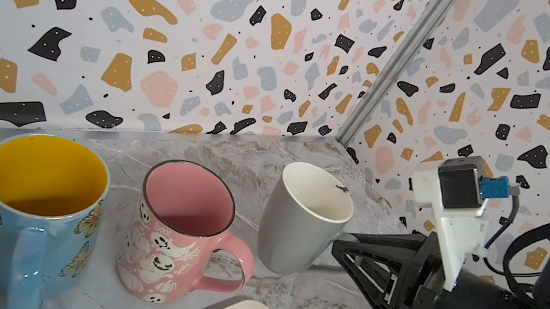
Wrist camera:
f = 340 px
If a spotlight sweeping sideways lit the grey mug at [308, 212] first and then the pink ceramic mug at [187, 206], which way was it moving, left or right?

left

From the camera's view, does putting your hand on the left side of the pink ceramic mug at [187, 206] and pushing move the pink ceramic mug at [187, 206] toward the grey mug at [308, 212]?

yes

